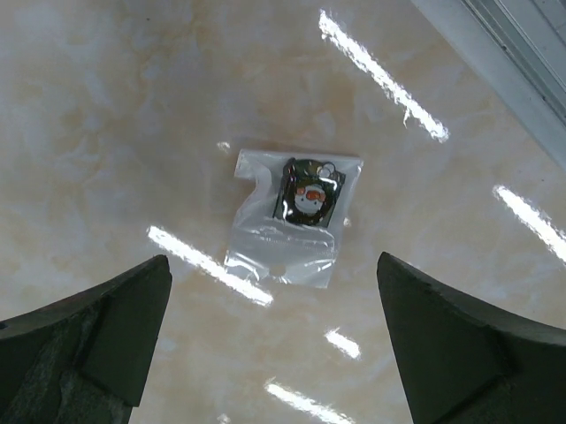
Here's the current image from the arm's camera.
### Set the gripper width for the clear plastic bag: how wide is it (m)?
about 0.049 m

